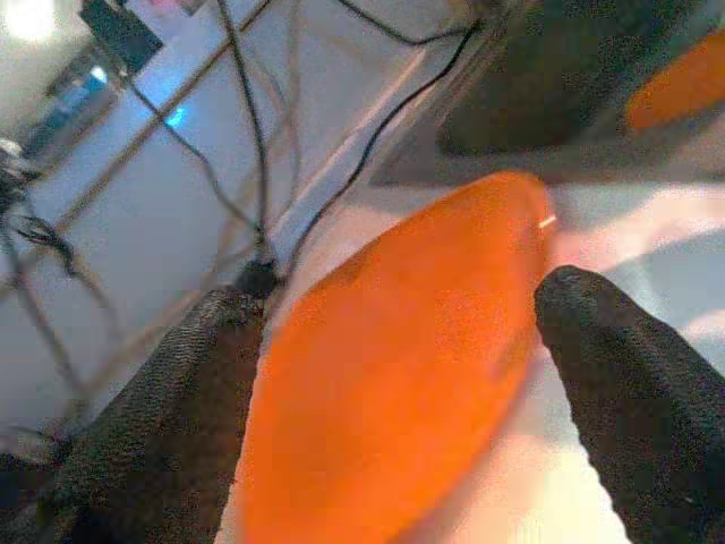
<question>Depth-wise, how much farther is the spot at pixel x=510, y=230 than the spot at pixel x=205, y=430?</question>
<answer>16 cm</answer>
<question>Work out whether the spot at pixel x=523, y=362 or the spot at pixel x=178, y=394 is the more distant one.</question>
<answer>the spot at pixel x=523, y=362</answer>
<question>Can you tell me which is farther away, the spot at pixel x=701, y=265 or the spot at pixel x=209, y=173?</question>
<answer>the spot at pixel x=209, y=173</answer>
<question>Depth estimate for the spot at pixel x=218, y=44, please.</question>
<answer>45 cm</answer>
